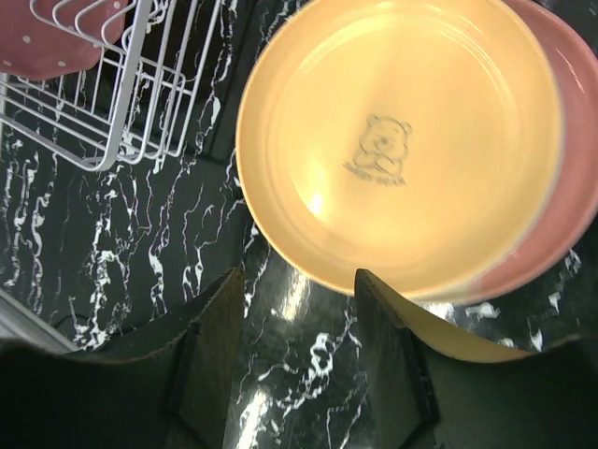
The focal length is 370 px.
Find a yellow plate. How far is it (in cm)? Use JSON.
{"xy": [399, 133], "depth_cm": 24.5}
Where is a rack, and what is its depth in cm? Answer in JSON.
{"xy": [125, 108], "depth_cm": 26.8}
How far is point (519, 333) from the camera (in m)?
0.28
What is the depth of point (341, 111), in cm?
25.6
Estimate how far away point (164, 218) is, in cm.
40.9
